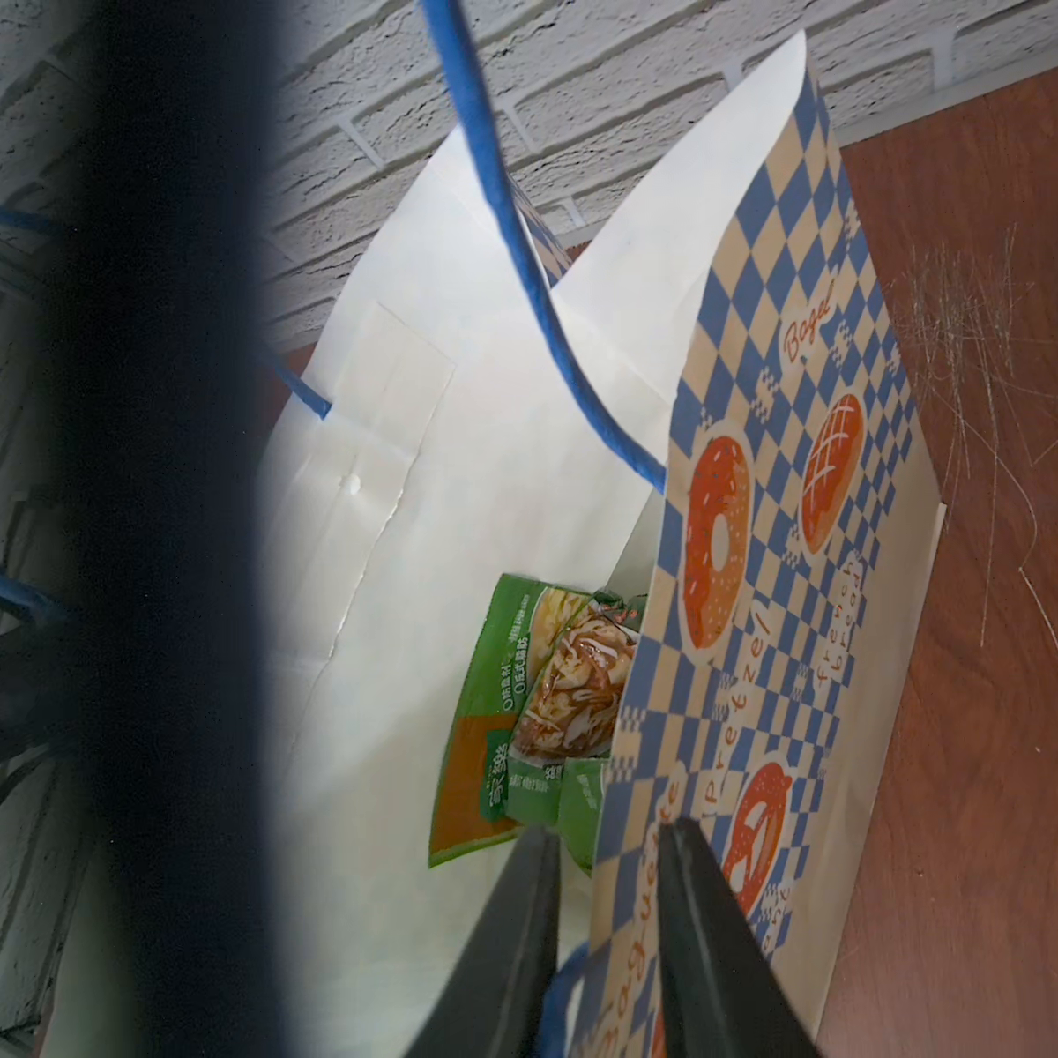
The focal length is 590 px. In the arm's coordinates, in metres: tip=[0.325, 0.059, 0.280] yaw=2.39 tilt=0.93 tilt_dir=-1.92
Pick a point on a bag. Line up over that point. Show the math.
Bag: pixel (529, 696)
Where the gripper would land: (802, 809)
Gap right in the picture ≈ -0.134 m
Gap up in the picture ≈ 0.044 m
Picture right, in the arm's axes = (cos(yaw), sin(yaw)) = (cos(2.39), sin(2.39)) = (-0.731, 0.683)
Picture up, in the arm's axes = (-sin(yaw), cos(yaw)) = (-0.683, -0.731)
Move = gap right · picture right + gap up · picture up = -0.134 · (-0.731, 0.683) + 0.044 · (-0.683, -0.731) = (0.068, -0.124) m
New position = tip + move = (0.325, 0.059) + (0.068, -0.124) = (0.393, -0.065) m
Length of the move = √(0.068² + (-0.124)²) = 0.141 m
Lined up already (within 0.02 m)? 0.141 ≥ 0.02, so no
